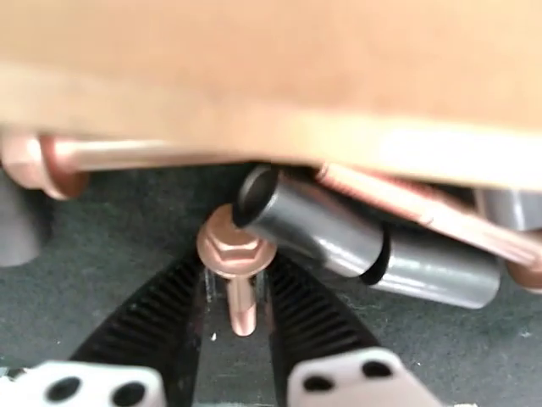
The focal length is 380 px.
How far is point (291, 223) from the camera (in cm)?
8.1
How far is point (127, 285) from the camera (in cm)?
13.3
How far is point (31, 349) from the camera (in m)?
0.179
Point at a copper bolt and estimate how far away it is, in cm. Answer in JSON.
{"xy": [230, 252], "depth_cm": 9.5}
